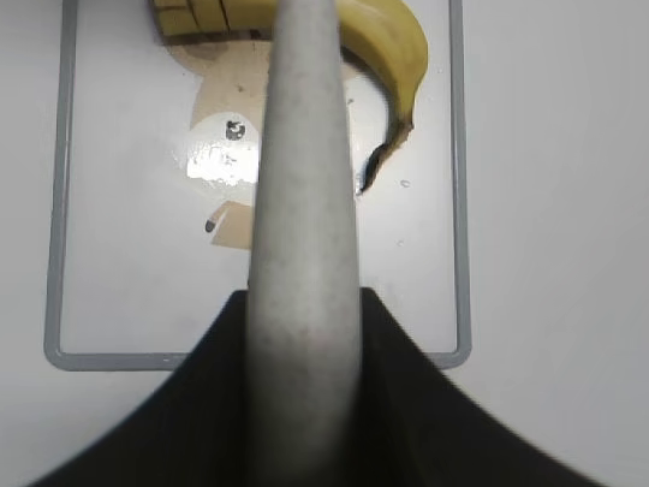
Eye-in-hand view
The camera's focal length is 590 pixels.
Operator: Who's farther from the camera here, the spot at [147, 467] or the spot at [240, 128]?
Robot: The spot at [240, 128].
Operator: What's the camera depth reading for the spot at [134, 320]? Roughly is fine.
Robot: 32 centimeters.
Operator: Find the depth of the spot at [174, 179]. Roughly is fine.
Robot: 32 centimeters.
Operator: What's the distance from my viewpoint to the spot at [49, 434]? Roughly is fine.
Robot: 31 centimeters.
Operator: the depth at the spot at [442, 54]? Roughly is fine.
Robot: 34 centimeters.
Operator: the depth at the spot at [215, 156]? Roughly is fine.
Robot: 32 centimeters.
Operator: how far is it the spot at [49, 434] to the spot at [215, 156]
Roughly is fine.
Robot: 17 centimeters.
